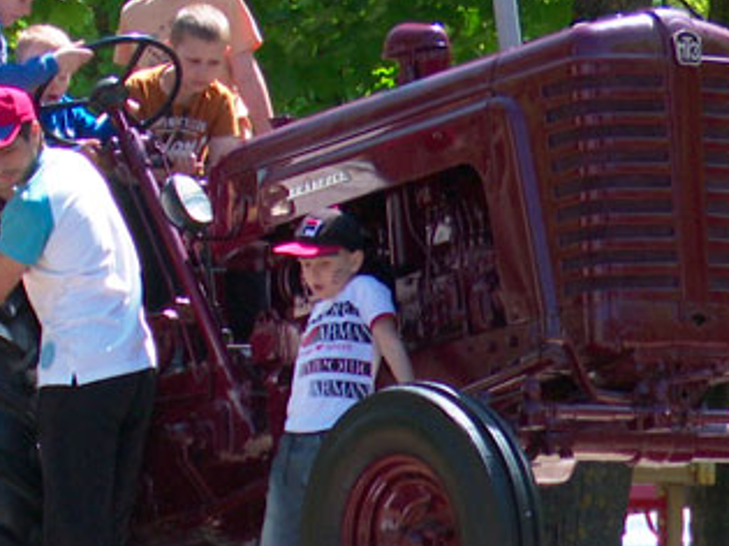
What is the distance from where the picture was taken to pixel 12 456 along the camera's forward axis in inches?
536

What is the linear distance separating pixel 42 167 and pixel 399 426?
6.00 feet

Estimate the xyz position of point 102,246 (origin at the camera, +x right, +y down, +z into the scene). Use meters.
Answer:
(-0.65, -0.07, 13.55)

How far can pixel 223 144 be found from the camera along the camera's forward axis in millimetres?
15696

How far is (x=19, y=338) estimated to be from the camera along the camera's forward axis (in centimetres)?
1413

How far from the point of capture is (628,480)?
76.4ft

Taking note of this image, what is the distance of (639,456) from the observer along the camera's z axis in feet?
42.8

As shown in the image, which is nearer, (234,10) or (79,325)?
(79,325)

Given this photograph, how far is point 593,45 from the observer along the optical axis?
43.0 feet

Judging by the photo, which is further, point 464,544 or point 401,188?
point 401,188

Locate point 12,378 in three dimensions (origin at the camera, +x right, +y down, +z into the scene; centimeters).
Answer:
(-90, 27, 1386)

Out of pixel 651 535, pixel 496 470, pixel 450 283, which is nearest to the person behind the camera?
pixel 496 470

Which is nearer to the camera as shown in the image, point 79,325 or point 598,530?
point 79,325

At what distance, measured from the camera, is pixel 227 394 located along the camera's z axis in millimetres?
14334

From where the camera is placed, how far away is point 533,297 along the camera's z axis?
13248 mm

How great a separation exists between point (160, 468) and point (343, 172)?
97cm

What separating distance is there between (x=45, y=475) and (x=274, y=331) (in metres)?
1.27

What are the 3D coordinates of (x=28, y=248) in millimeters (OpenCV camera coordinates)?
(-833, -60, 13430)

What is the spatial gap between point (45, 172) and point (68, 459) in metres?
0.78

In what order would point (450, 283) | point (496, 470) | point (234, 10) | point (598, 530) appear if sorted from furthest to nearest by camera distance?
point (598, 530), point (234, 10), point (450, 283), point (496, 470)

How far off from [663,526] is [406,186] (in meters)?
12.2

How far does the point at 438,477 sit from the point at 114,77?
3.27m

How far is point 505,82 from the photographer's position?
44.1 feet
